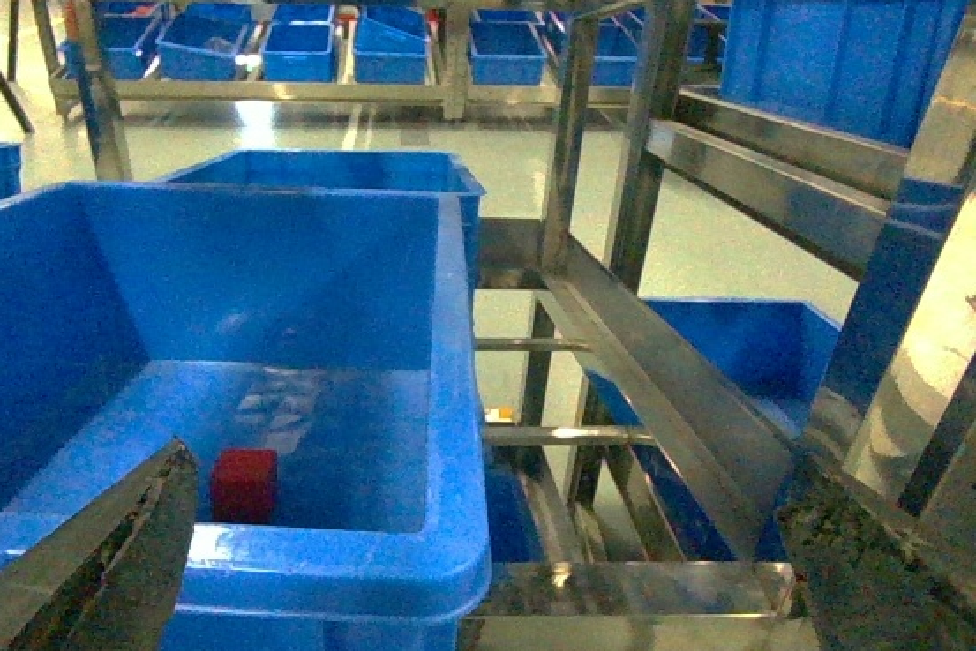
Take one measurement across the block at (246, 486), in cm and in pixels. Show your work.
True size ≈ 3.9 cm
Opposite edges: (210, 486), (276, 486)
Apparent size = 276 - 210 = 66 px
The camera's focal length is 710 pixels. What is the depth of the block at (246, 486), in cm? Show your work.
Distance from the camera = focal length * true size / apparent size = 710 * 3.9 / 66 = 42.0 cm
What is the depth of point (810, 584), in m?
0.096
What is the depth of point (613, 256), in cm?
100.0
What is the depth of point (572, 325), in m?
0.884
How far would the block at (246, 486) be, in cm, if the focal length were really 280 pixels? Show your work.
Distance from the camera = focal length * true size / apparent size = 280 * 3.9 / 66 = 16.5 cm
